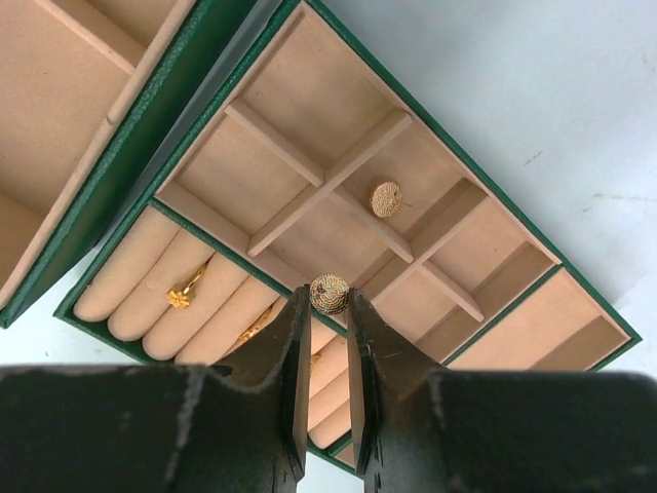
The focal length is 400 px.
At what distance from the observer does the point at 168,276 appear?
161 mm

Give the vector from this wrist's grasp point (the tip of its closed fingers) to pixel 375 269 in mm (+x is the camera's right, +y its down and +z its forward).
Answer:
(20, -8, 33)

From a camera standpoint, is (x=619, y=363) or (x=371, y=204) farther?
(x=619, y=363)

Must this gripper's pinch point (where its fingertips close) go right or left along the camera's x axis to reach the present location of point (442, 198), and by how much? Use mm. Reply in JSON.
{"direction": "right", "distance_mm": 48}

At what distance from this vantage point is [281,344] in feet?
0.297

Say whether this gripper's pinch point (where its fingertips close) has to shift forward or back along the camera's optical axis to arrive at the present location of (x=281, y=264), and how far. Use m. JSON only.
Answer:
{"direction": "forward", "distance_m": 0.024}

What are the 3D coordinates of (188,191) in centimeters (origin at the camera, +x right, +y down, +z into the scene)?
(-5.7, -2.3, 15.9)

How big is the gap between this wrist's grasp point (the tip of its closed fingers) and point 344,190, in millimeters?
43

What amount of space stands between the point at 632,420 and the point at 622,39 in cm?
17.7

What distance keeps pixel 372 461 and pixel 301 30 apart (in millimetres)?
134

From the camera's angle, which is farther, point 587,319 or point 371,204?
point 587,319

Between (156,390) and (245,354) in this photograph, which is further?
(245,354)

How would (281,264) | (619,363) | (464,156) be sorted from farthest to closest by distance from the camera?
(619,363)
(281,264)
(464,156)

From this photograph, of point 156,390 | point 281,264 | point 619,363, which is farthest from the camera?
point 619,363

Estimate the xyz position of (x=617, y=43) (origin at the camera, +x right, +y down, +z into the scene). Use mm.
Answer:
(110, -80, 154)

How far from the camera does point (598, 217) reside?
0.611 ft

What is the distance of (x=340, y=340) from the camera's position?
0.187 m

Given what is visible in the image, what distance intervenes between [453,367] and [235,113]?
16.4cm

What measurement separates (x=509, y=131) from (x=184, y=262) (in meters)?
0.143

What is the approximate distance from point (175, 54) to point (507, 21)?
0.400ft

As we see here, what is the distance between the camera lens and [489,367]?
215mm

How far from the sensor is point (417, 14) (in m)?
0.144

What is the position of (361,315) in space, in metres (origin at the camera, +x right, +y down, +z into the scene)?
(0.008, 0.018, 0.111)

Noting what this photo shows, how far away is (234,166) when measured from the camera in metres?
0.158

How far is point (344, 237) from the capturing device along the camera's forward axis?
17.4 cm

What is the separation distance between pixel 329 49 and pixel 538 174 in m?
0.104

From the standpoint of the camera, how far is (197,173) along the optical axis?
6.19 inches
